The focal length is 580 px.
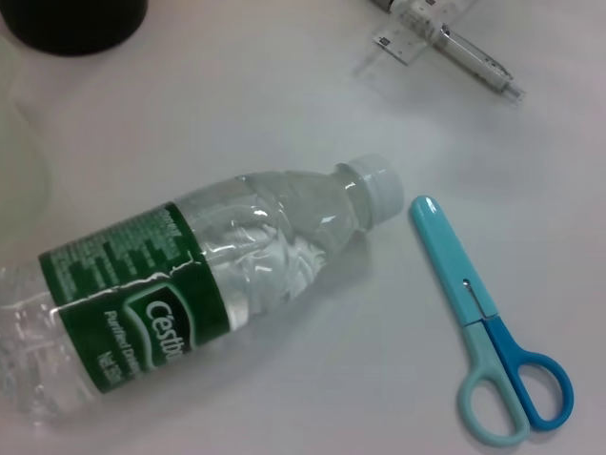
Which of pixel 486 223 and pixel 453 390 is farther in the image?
pixel 486 223

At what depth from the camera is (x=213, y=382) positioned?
0.252 metres

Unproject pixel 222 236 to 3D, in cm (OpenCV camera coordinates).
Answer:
(-3.1, 0.3, 21.9)

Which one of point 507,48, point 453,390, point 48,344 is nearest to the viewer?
point 48,344

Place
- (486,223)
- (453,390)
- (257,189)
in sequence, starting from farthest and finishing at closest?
(486,223) → (453,390) → (257,189)

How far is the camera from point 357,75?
0.333m

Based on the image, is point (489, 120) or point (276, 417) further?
point (489, 120)

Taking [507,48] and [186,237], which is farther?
[507,48]

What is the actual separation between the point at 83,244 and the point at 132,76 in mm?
136

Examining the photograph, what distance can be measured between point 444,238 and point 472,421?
86 millimetres

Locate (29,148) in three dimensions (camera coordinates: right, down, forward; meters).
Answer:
(-0.133, -0.039, 0.284)

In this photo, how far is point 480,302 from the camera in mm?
279

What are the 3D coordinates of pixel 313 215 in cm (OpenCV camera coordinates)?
(0.5, -0.5, 24.1)

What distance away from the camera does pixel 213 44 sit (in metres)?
0.329

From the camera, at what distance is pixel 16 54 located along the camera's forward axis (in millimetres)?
309

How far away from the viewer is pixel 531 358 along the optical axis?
271mm

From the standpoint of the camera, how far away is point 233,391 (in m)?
0.252

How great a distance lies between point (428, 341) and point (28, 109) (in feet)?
0.752

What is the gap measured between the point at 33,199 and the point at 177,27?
12.7 centimetres

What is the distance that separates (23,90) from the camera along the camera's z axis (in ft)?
0.987

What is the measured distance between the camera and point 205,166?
296 mm

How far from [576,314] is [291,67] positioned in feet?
0.650
